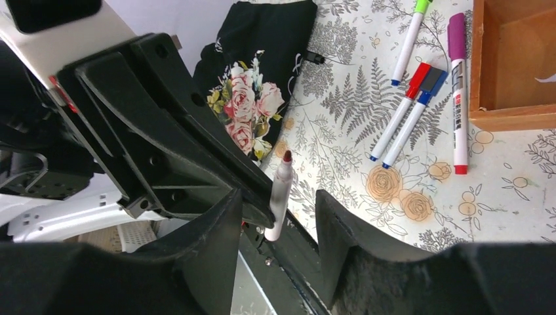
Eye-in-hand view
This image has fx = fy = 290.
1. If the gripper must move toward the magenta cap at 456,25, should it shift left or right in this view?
right
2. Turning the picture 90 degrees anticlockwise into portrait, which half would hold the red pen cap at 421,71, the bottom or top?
top
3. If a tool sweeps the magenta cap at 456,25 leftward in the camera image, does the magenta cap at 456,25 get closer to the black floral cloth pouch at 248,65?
yes
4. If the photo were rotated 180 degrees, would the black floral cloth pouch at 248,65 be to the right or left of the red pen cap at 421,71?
right
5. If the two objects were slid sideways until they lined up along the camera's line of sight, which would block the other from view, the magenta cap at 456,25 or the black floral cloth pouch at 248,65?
the magenta cap
